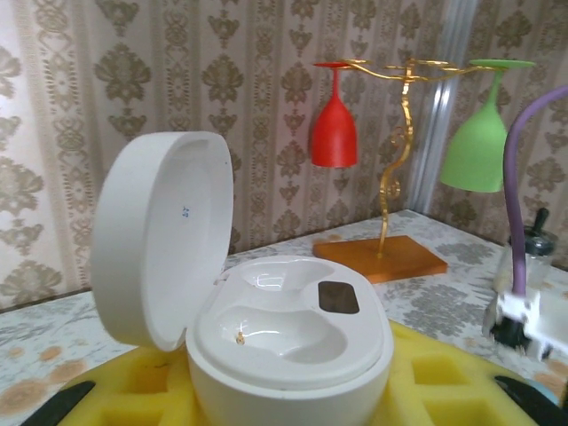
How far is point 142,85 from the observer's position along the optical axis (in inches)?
18.25

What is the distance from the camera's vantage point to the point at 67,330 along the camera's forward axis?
416 mm

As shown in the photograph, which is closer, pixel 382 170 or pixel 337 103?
pixel 337 103

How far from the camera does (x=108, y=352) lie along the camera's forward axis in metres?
0.389

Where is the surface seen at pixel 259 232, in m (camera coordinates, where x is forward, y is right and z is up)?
(0.666, -0.053, -0.037)

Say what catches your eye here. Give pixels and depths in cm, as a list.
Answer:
- case lid [164,240]: 6.9 cm
- white charging case [293,328]: 6.3 cm

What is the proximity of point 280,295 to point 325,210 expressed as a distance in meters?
0.687

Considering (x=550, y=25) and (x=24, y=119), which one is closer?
(x=24, y=119)

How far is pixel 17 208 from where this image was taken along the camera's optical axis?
1.395ft

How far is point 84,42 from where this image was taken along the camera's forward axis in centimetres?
41.1

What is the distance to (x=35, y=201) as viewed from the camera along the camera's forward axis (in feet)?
1.422

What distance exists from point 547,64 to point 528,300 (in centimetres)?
67.3

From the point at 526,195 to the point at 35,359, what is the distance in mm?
888

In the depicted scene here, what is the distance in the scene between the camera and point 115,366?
6.6 cm

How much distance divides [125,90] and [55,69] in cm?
7.8

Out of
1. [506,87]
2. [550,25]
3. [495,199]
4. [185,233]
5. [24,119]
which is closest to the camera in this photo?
[185,233]

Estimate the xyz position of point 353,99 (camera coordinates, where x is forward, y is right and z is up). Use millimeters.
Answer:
(697, 135, 230)

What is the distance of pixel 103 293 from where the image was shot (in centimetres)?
5.0
